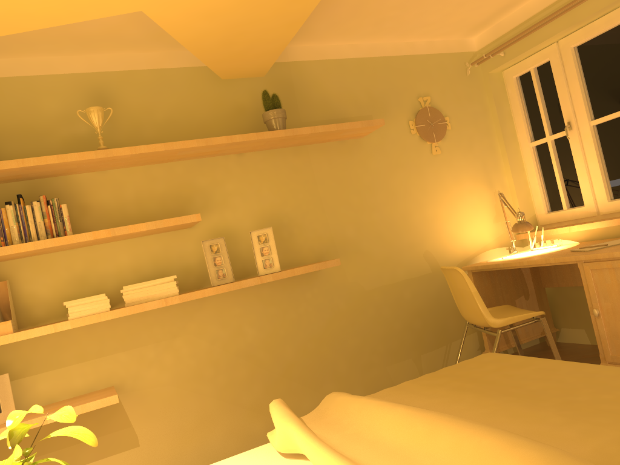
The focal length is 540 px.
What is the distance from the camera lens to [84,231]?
9.53 ft

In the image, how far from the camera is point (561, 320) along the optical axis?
393cm

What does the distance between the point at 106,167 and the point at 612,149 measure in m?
3.14

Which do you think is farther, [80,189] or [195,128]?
[195,128]

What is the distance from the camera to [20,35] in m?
2.66

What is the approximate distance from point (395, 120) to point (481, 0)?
93cm

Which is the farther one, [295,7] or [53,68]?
[53,68]

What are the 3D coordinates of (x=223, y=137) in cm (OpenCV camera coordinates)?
(-48, -52, 297)

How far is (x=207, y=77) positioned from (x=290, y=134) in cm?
66

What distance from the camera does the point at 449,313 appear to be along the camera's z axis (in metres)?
3.78

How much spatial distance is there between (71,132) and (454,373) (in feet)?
7.64

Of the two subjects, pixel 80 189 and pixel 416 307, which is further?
pixel 416 307

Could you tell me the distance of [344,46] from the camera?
371 centimetres

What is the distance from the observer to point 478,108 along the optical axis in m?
4.12

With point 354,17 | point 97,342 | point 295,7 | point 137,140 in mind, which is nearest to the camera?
point 295,7

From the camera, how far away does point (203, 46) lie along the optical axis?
2655 mm

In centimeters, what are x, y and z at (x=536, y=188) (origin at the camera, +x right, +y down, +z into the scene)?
(172, -33, 407)

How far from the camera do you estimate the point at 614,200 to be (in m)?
3.53

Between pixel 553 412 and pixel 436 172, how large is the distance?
2507 millimetres

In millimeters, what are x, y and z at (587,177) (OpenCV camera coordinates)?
(1894, -375, 3671)

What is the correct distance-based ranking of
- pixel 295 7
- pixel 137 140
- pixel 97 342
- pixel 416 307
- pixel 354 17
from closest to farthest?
pixel 295 7 → pixel 97 342 → pixel 137 140 → pixel 354 17 → pixel 416 307

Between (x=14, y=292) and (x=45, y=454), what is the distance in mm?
830

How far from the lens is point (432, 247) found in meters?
3.80
